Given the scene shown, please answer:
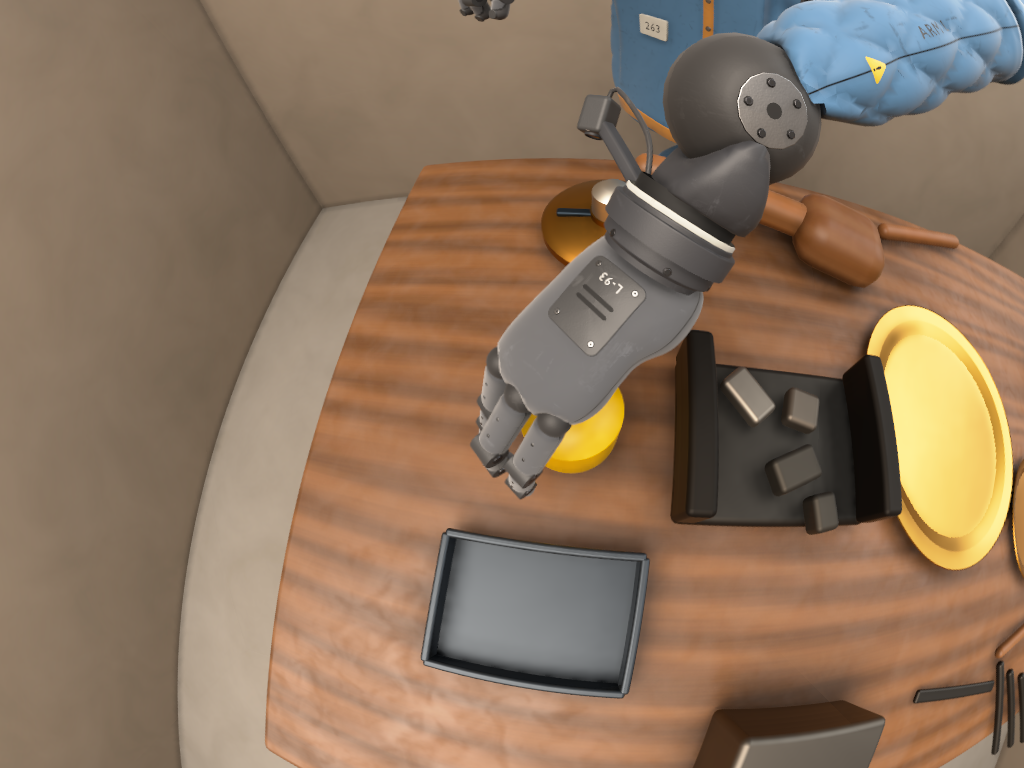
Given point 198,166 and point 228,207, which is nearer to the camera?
point 198,166

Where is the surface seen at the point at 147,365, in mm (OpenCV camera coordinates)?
(-1332, -68, 995)

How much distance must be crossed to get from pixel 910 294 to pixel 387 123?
1.823 meters

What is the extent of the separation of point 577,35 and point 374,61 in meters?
0.772

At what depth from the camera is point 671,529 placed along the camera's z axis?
0.314 metres

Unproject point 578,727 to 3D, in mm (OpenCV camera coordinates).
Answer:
(58, 302, 248)

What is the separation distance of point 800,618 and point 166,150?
2.003m

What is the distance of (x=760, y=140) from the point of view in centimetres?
10.4

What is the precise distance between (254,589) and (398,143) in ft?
6.289

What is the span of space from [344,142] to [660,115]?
4.998 feet

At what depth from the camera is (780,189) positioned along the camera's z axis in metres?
0.470

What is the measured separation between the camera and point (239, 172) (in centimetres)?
126.5

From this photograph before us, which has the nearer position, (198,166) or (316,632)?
(316,632)

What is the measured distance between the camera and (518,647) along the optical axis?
28.5cm

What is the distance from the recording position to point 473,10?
8.76 inches

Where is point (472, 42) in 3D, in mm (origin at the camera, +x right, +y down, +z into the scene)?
(-141, -1216, 1020)

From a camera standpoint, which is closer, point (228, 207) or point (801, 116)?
point (801, 116)

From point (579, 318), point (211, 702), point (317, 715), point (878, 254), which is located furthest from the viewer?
point (211, 702)

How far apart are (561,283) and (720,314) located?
29.5 centimetres

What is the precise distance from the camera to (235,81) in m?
1.048

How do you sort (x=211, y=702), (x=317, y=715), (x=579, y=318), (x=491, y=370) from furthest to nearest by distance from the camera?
(x=211, y=702) > (x=317, y=715) > (x=491, y=370) > (x=579, y=318)

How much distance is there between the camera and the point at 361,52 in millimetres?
1051

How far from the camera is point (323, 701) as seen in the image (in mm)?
277
